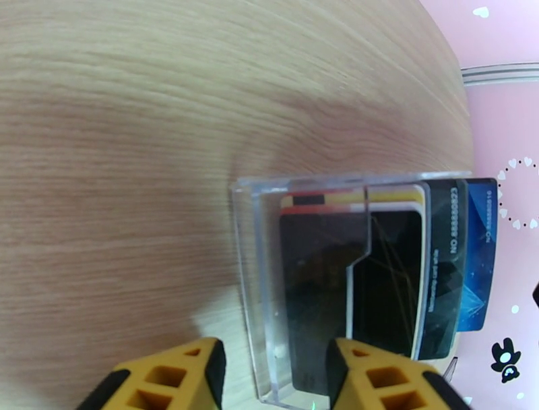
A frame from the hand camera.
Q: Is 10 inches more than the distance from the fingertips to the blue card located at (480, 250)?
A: Yes.
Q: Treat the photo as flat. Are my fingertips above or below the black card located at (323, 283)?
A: Below.
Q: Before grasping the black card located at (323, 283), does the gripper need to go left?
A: No.
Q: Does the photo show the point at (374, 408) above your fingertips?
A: No.
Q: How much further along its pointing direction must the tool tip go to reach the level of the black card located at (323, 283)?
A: About 0.6 inches.
